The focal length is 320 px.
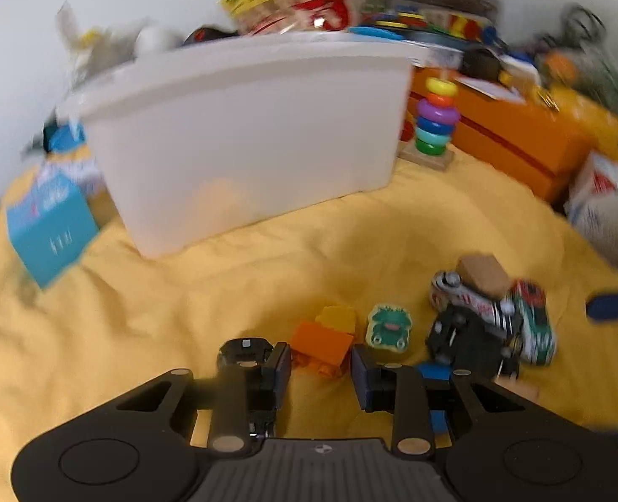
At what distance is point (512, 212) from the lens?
0.810ft

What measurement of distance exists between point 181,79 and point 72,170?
0.845 feet

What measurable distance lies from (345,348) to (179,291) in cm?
10.6

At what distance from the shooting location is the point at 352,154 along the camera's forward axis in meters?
0.236

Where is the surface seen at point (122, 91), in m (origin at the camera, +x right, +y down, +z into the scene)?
(-0.096, -0.084, 0.125)

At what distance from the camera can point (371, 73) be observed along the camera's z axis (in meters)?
0.190

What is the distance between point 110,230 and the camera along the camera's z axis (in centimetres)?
23.0

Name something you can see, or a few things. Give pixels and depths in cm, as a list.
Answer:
- yellow brick (337, 318): 15.5 cm
- green frog tile (388, 328): 15.6 cm
- orange brick (322, 347): 13.1 cm

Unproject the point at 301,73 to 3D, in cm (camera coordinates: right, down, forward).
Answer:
(-0.6, -10.8, 17.0)

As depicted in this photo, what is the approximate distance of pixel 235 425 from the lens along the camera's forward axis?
0.209 feet

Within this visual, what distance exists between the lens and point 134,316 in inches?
6.42

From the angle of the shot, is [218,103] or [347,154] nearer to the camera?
[218,103]

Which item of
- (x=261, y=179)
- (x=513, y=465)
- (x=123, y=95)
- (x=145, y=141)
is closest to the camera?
(x=513, y=465)

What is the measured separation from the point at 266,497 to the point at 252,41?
1.139ft

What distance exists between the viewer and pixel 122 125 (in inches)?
5.61

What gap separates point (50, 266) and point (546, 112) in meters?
0.529

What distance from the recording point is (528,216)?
0.787ft

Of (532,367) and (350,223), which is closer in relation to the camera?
(532,367)
